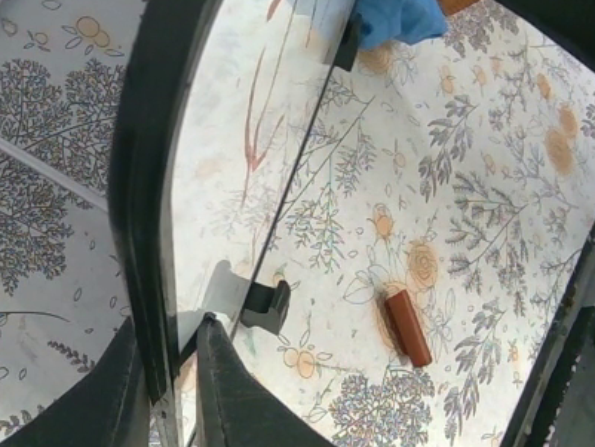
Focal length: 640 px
In this image, which is closer: the surface at (x=88, y=227) or the surface at (x=158, y=232)? Tell me briefly. Answer: The surface at (x=158, y=232), it seems.
which one is more distant the surface at (x=487, y=150) or the surface at (x=583, y=97)
Tell me briefly. Answer: The surface at (x=583, y=97), I'd say.
Give the depth of the surface at (x=536, y=124) relative to the camera. Use cm. Tell me briefly. Answer: 53.6 centimeters from the camera.
Let me know the depth of the surface at (x=103, y=260). Use cm. Tell me briefly. Answer: 24.8 centimeters or so.
So is the surface at (x=379, y=144) further from the camera than 27 centimeters, would you say? Yes or no? Answer: yes
Distance of the surface at (x=158, y=232) relative to the surface at (x=88, y=227)? Use cm. Tell me briefly. Answer: ~18.5 centimeters
If I drew a straight line from the surface at (x=379, y=144) to the surface at (x=583, y=97), how long would it be? Use cm. Tell me briefly. Answer: Roughly 30.4 centimeters in a straight line.
